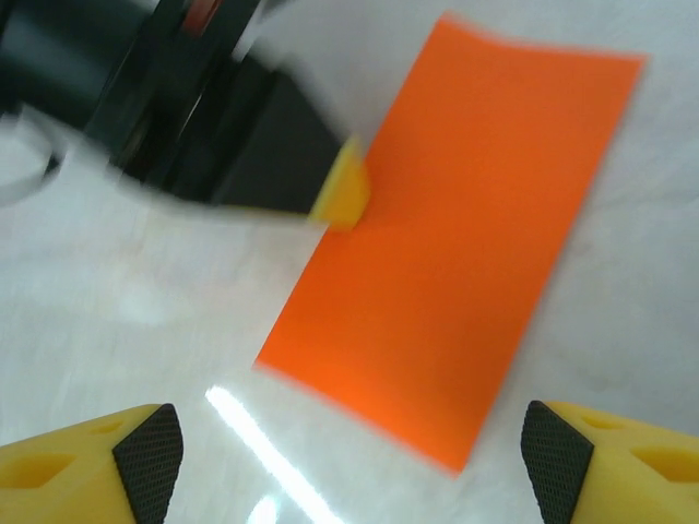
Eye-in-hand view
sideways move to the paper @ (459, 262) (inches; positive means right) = 1.9
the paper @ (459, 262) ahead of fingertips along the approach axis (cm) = 10.5
